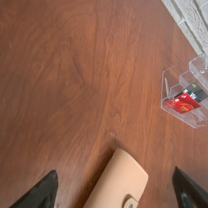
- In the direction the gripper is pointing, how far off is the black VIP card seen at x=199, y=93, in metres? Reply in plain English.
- Along the tool axis, the black VIP card seen at x=199, y=93 sits beyond the tool tip by 0.211 metres.
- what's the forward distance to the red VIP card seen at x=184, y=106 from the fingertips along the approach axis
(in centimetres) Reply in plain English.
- Projected onto the approach axis, the distance from the fingertips to the red VIP card seen at x=184, y=106 comes to 21.2 centimetres.
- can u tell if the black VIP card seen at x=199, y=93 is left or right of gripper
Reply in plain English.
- From the hand's current position, the black VIP card seen at x=199, y=93 is to the right.
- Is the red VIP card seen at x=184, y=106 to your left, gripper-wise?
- no
